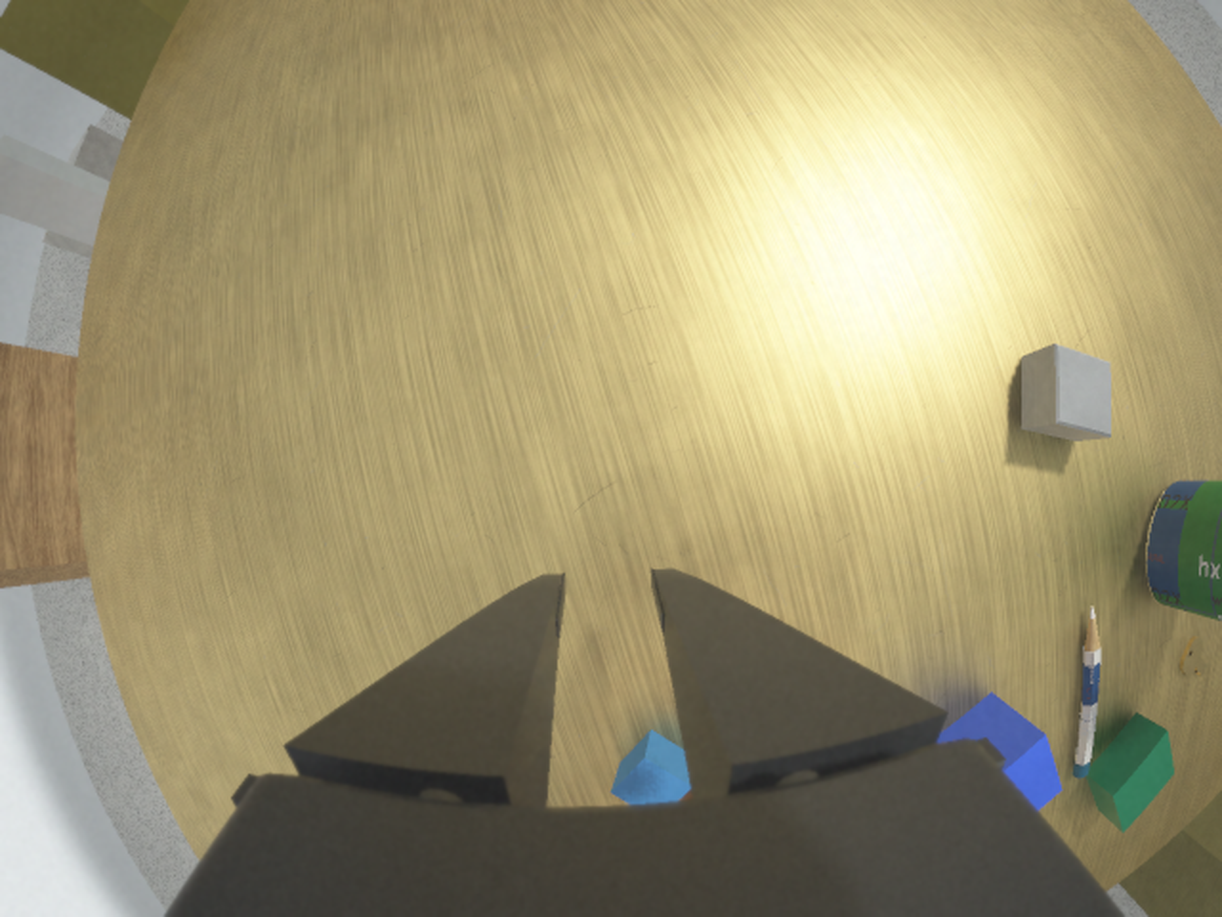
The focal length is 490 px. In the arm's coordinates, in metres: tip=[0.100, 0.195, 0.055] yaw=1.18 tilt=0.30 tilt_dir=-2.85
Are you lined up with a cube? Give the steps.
Cube: at (652, 772)
Where the gripper would land: (637, 545)
Gap right in the image ≈ 0.005 m
Gap up in the image ≈ -0.086 m
Image right, in the arm's axes = (cos(yaw), sin(yaw)) = (cos(1.18), sin(1.18)) = (0.381, 0.925)
Image up, in the arm's axes = (-sin(yaw), cos(yaw)) = (-0.925, 0.381)
Move = gap right * image right + gap up * image up = 0.005 * (0.381, 0.925) + (-0.086) * (-0.925, 0.381) = (0.081, -0.028) m
Target = tip + move = (0.100, 0.195) + (0.081, -0.028) = (0.181, 0.167) m
Distance to move = sqrt(0.081^2 + (-0.028)^2) = 0.086 m
Lined up (within 0.02 m)? 0.086 >= 0.02, so no
